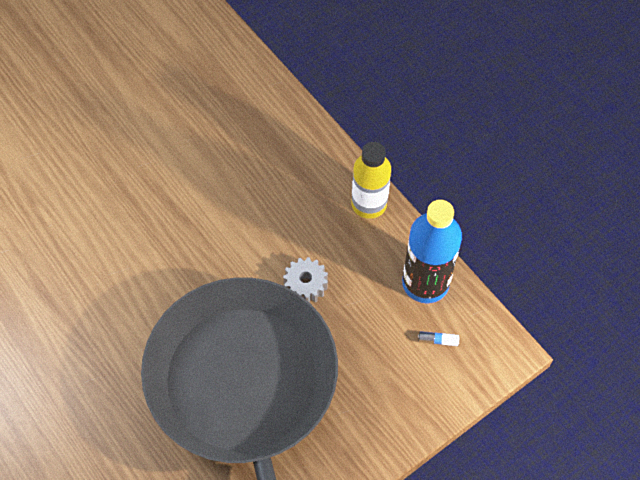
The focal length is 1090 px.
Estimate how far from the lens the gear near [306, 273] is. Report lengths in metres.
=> 1.42
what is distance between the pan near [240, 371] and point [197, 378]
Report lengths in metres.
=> 0.05
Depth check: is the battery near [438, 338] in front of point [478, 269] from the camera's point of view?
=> Yes
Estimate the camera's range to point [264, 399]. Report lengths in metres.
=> 1.36
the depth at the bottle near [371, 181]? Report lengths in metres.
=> 1.39
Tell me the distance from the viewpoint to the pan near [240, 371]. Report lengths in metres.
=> 1.37
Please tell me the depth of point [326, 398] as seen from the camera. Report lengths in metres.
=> 1.32
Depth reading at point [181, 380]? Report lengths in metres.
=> 1.37
